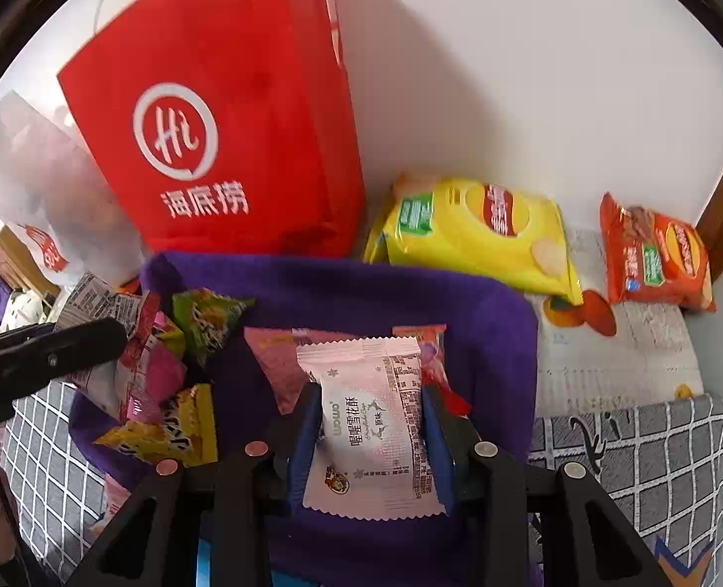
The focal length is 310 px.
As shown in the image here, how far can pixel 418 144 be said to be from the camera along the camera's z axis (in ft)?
0.88

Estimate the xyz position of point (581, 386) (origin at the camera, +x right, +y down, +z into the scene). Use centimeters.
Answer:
(16.4, 6.7, 17.7)

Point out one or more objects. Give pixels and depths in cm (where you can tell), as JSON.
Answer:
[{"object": "pale pink snowflake-crisp packet", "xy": [373, 423], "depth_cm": 10.0}, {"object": "yellow chip bag", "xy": [479, 235], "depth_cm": 22.7}, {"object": "orange chip bag", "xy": [657, 259]}, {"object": "red paper bag", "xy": [227, 126], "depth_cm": 16.3}]

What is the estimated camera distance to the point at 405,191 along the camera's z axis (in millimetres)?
257

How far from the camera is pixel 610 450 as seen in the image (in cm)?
13.8

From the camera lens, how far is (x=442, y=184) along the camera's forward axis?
0.26 metres

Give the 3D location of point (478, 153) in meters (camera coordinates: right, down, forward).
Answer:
(0.113, -0.140, 0.262)

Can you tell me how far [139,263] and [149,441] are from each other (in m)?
0.25

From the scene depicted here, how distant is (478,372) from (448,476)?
5.13 inches

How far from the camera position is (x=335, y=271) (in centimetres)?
23.0

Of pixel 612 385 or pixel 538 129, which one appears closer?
pixel 612 385

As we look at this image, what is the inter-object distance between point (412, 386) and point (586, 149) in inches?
11.68

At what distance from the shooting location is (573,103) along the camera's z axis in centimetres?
19.0

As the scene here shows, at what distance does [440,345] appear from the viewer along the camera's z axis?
194mm

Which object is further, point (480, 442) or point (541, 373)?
point (541, 373)

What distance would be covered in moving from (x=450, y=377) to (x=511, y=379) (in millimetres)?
42

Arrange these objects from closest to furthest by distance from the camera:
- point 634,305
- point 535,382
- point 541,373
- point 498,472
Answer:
point 498,472 < point 535,382 < point 541,373 < point 634,305

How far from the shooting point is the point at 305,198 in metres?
0.20
